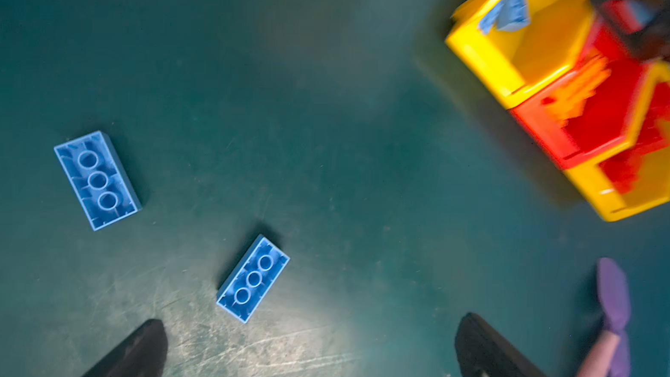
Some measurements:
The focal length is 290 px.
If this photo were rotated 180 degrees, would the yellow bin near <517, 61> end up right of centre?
No.
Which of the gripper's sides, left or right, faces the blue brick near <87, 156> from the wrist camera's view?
Left.
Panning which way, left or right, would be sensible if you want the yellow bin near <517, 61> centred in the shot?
Right.
